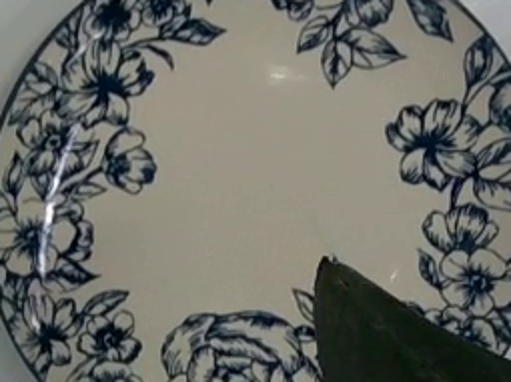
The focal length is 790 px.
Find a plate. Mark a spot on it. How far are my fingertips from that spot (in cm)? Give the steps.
Where the fingertips would meet: pixel (130, 280), depth ≈ 14.9 cm
Plate: pixel (271, 103), depth ≈ 31.0 cm
Ahead = object depth - fingertip depth = 31.0 - 14.9 = 16.1 cm
Right of the fingertips ≈ 4.8 cm
Down from the fingertips ≈ -5.0 cm
Distance = √(ahead² + right² + down²) = √(16.1² + 4.8² + (-5.0)²) = 17.5 cm
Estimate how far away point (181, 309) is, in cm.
31.8
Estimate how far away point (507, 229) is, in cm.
30.5
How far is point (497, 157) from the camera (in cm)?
30.2
